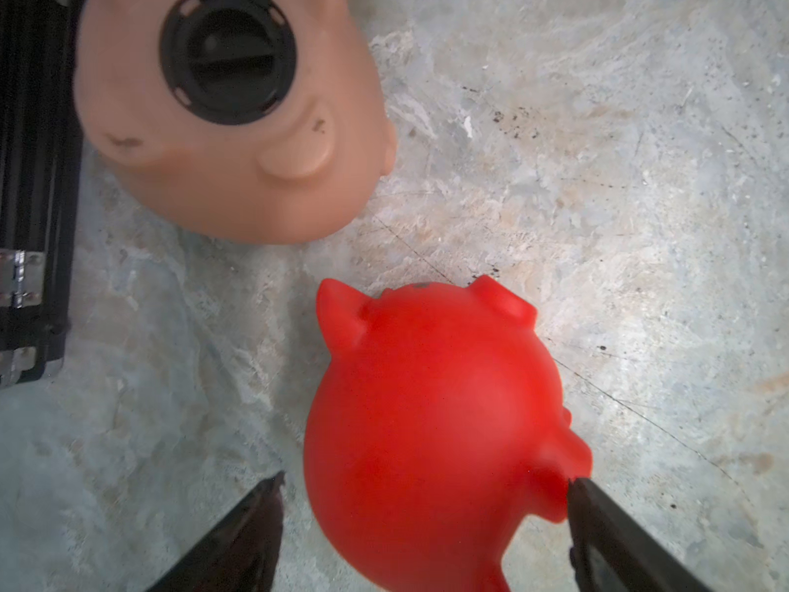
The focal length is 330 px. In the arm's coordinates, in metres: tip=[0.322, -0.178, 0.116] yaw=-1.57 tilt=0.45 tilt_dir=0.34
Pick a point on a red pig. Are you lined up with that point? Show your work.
Red pig: pixel (444, 449)
Where the gripper would land: (430, 458)
Error right in the image ≈ 0.005 m
Error up in the image ≈ 0.003 m
Image right, in the arm's axes = (cos(yaw), sin(yaw)) = (cos(-1.57), sin(-1.57)) = (0.001, -1.000)
Image up, in the arm's axes = (-sin(yaw), cos(yaw)) = (1.000, 0.001)
Move = error right * image right + error up * image up = 0.005 * (0.001, -1.000) + 0.003 * (1.000, 0.001) = (0.003, -0.005) m
Target = tip + move = (0.322, -0.178) + (0.003, -0.005) = (0.325, -0.183) m
Distance to move = sqrt(0.003^2 + (-0.005)^2) = 0.006 m
Lined up (within 0.02 m)? 0.006 < 0.02, so yes
